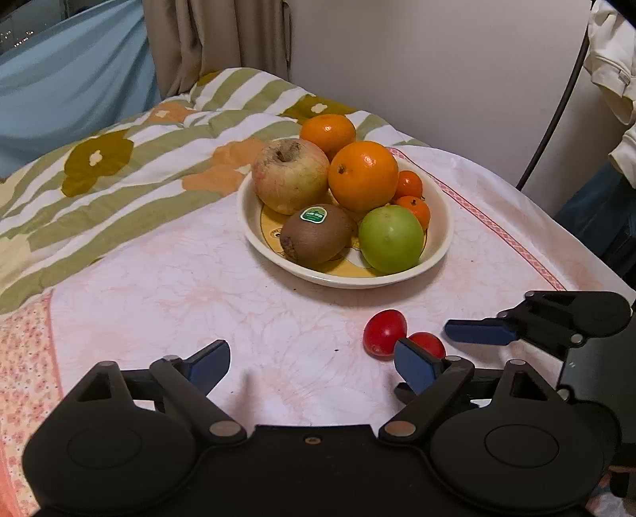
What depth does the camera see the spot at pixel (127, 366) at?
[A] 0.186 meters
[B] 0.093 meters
A
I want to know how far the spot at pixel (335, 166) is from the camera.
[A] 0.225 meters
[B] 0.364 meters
A
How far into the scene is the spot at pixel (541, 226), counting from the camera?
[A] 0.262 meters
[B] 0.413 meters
A
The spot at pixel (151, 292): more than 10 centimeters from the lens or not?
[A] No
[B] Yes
B
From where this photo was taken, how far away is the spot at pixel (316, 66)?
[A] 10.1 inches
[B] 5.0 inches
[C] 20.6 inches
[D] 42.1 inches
D
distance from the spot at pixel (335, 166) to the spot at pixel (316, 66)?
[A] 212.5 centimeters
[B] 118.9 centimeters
B
